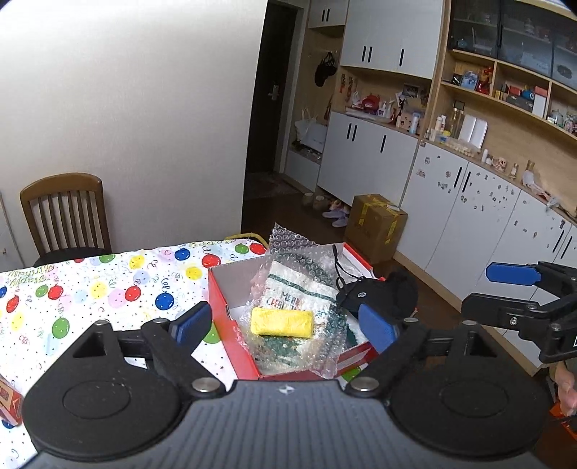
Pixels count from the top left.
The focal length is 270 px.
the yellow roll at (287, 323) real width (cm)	3.8
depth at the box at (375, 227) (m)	1.847
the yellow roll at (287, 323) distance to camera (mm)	368
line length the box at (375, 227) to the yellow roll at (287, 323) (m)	1.623
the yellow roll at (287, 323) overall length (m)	0.089
